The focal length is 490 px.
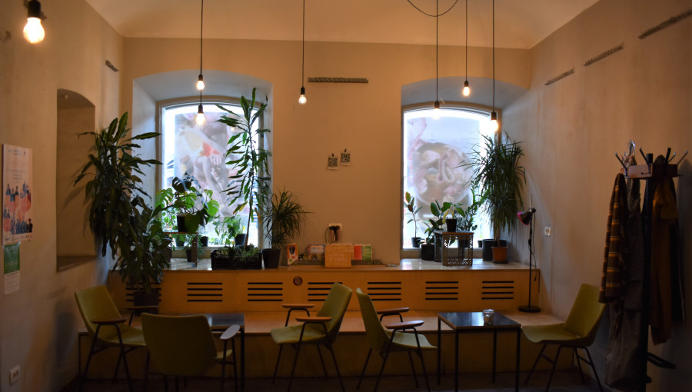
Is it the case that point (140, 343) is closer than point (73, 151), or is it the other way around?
point (140, 343)

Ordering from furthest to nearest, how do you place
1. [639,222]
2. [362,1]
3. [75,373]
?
1. [362,1]
2. [75,373]
3. [639,222]

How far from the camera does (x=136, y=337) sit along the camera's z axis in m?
4.49

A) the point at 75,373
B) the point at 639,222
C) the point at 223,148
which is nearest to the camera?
the point at 639,222

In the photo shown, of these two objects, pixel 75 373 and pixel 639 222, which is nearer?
pixel 639 222

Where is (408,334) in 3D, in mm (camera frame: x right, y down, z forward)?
(603, 1334, 4707)

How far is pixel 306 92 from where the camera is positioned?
6281 millimetres

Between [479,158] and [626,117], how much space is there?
106 inches

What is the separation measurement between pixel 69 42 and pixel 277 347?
359cm

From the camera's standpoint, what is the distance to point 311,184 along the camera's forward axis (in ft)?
20.6

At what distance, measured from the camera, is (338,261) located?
5.91m

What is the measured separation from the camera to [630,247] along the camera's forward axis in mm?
3895

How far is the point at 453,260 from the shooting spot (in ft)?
20.6

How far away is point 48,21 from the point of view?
4320 mm

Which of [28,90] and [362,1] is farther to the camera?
[362,1]

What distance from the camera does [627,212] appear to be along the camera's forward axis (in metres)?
3.99

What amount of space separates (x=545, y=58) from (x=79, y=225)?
5.71 m

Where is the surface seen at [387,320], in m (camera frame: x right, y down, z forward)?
(0.47, 1.41, 5.54)

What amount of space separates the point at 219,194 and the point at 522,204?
166 inches

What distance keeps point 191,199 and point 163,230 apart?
1.84 ft

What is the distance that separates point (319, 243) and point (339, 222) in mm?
370

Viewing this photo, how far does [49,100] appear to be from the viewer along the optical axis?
4359mm

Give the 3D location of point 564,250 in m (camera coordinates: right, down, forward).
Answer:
(2.44, 0.60, 5.46)
